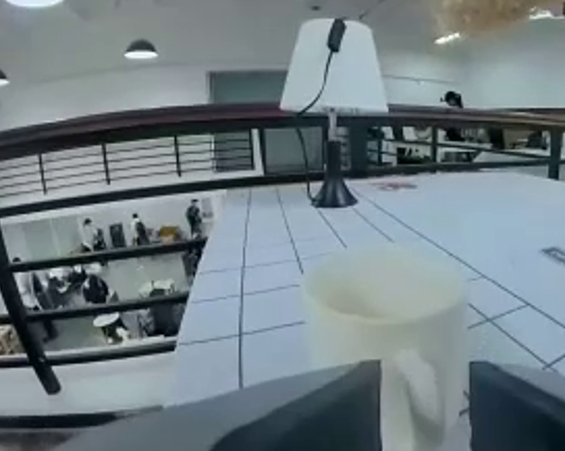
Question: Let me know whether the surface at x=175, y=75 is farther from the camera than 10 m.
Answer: No

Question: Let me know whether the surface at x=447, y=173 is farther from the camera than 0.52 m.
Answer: Yes

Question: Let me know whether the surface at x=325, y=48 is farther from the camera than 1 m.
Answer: No

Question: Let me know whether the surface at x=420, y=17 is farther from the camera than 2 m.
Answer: Yes

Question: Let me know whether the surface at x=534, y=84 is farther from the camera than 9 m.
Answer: No

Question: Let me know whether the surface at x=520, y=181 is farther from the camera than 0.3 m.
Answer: Yes

